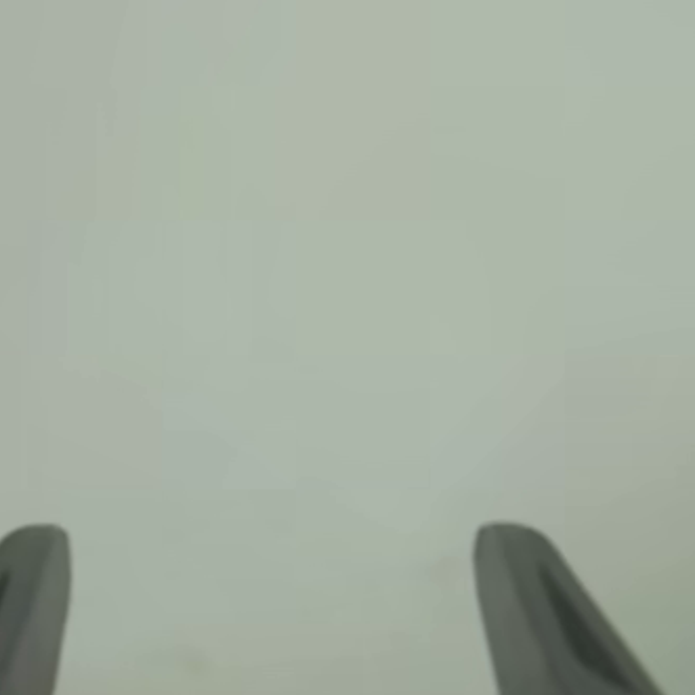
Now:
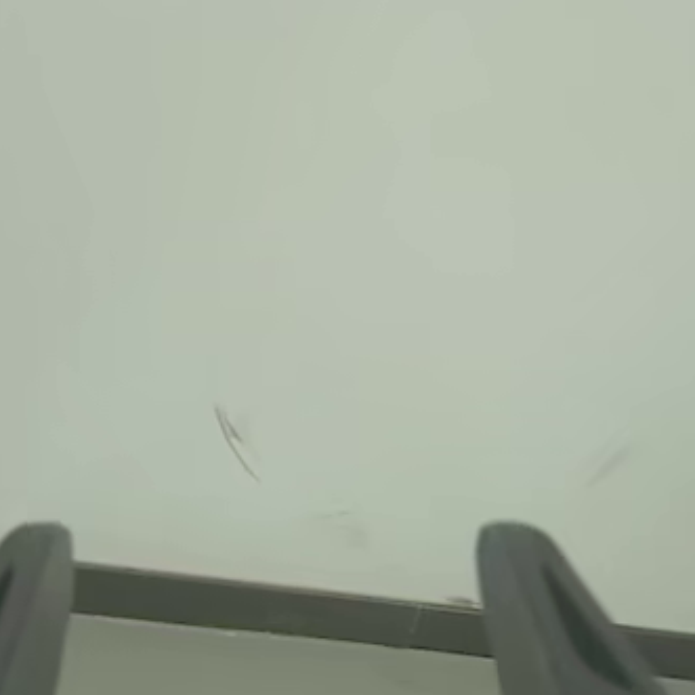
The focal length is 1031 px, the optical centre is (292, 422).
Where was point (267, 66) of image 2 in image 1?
[57, 197]
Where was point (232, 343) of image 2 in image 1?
[46, 478]
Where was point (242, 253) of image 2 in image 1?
[49, 386]
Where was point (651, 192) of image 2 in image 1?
[465, 304]
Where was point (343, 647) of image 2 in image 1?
out of view
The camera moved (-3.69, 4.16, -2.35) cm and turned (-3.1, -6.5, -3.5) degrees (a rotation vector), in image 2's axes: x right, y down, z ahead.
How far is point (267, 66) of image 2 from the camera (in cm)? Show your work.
In image 1: (57, 197)
Lens distortion: small
With the camera's turn undone = (57, 197) rotated by (3.1, 6.5, 3.5) degrees = (191, 132)
Disparity in x = 191 - 267 = -76 px
Pixels from centre = 191 - 292 = -101 px
Depth = (focal length * move right - pixels from centre * move ahead) / disparity = (1031 * (-3.69) - (-101) * (-2.35)) / (-76) = (-3804.39 - 237.35) / (-76) = -4041.74 / (-76) = 53.2 cm
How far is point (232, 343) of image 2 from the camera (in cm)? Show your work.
In image 1: (46, 478)
Lens distortion: small
With the camera's turn undone = (46, 478) rotated by (3.1, 6.5, 3.5) degrees = (166, 410)
Disparity in y = 410 - 343 = 67 px
Pixels from centre = 410 - 422 = -12 px
Depth = (focal length * move down - pixels from centre * move ahead) / disparity = (1031 * 4.16 - (-12) * (-2.35)) / 67 = (4288.96 - 28.2) / 67 = 4260.76 / 67 = 63.6 cm
